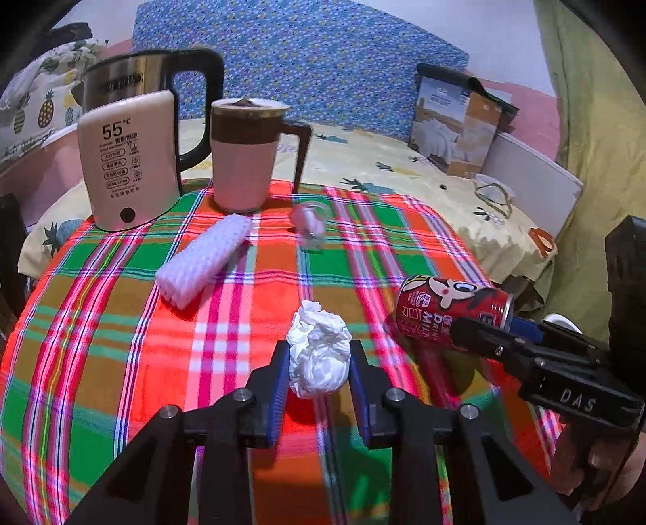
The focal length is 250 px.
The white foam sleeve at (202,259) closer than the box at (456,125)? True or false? True.
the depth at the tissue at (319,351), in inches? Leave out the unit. 4.1
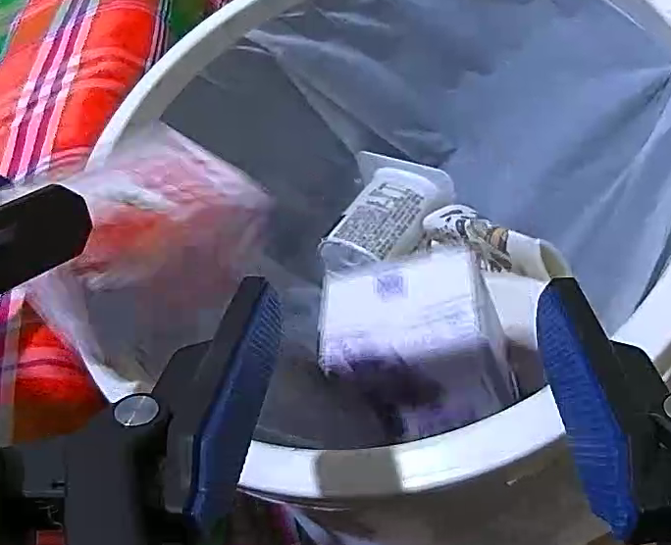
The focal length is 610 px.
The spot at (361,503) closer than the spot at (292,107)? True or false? True.
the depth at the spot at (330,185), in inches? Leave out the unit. 12.9
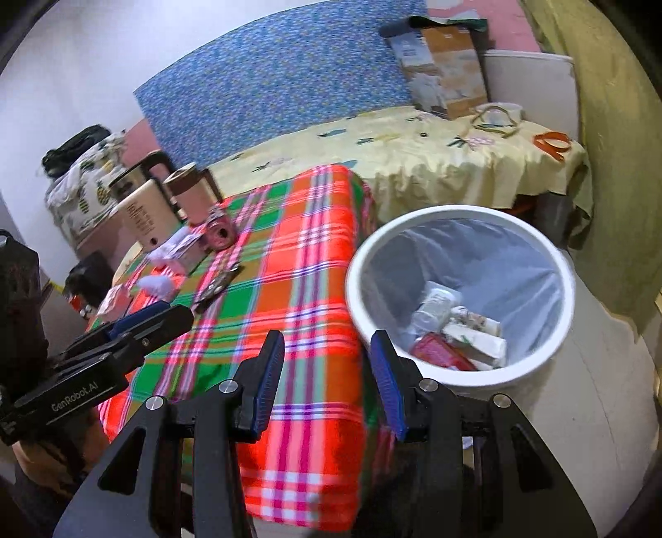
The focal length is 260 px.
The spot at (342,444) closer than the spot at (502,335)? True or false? True.
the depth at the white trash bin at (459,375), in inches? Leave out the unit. 5.9
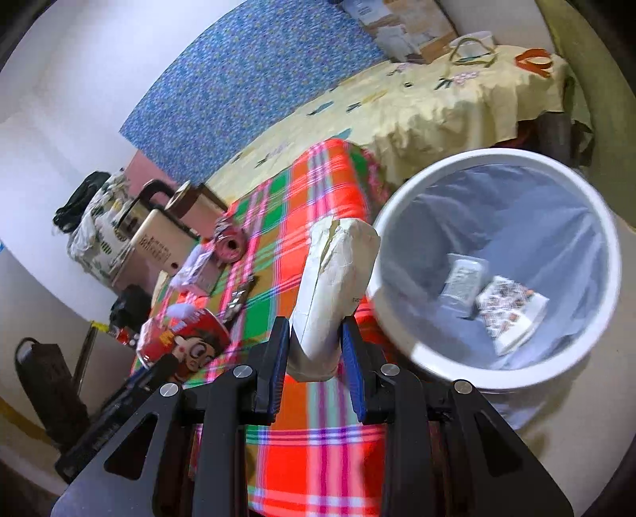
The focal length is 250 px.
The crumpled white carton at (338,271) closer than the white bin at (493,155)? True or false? True.
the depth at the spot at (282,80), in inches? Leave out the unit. 43.9
